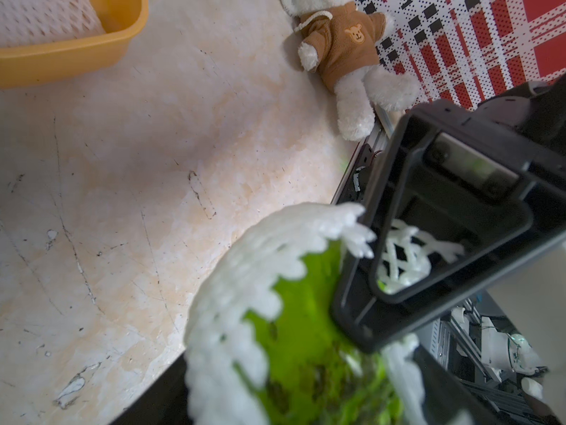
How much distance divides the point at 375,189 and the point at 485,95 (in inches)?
27.64

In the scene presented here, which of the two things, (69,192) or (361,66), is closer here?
(69,192)

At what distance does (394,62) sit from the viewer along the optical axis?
58.1 cm

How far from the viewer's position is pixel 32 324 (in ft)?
0.68

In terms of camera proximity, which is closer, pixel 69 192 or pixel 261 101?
pixel 69 192

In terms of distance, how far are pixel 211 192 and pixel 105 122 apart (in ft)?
0.39

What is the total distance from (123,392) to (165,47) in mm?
344

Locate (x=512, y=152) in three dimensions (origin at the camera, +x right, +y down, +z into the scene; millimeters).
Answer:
(78, -19, 74)

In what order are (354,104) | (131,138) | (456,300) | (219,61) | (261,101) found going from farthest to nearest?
(354,104), (261,101), (219,61), (131,138), (456,300)

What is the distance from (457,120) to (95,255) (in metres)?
0.28

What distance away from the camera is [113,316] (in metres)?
0.23

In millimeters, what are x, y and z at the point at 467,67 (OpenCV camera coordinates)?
(428, -314, 516)

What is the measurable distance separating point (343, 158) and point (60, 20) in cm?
41.0

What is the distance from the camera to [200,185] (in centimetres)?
30.0

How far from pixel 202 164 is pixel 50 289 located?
6.77 inches

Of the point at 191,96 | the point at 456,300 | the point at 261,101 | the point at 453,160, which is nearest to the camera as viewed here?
the point at 456,300

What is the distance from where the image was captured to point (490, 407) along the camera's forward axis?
0.63 metres

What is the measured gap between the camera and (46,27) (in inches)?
8.36

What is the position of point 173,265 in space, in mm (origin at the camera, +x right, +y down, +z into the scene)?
(-116, 53, 269)

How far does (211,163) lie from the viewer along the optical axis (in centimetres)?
31.2

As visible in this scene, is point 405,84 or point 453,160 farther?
point 405,84

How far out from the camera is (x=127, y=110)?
26.6 centimetres

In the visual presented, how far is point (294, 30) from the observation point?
1.458ft
